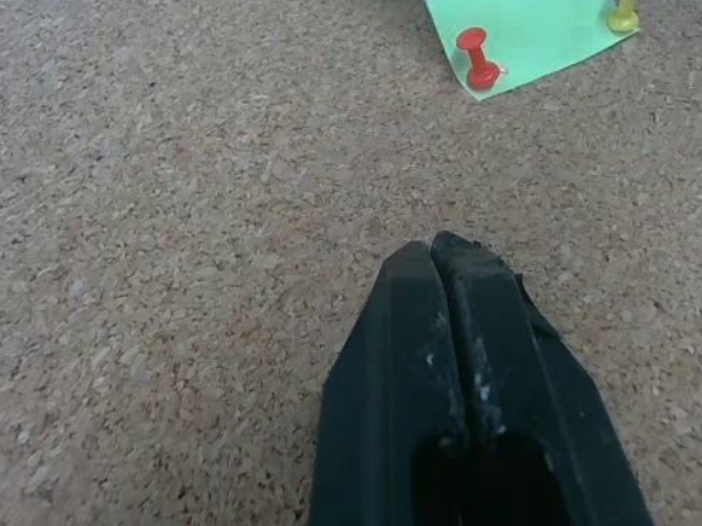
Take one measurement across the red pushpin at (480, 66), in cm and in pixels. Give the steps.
Actual size ~ 1.4 cm
Edge pixels: (470, 29), (486, 88)
Size in pixels = sqrt((486 - 470)**2 + (88 - 29)**2) = 61 px
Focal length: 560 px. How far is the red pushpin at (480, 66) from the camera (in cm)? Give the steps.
Depth = focal length * actual size / size in pixels = 560 * 1.4 / 61 = 12.9 cm
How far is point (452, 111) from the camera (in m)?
0.13
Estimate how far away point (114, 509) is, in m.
0.08
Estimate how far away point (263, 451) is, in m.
0.09
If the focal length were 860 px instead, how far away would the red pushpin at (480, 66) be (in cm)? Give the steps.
Depth = focal length * actual size / size in pixels = 860 * 1.4 / 61 = 19.7 cm
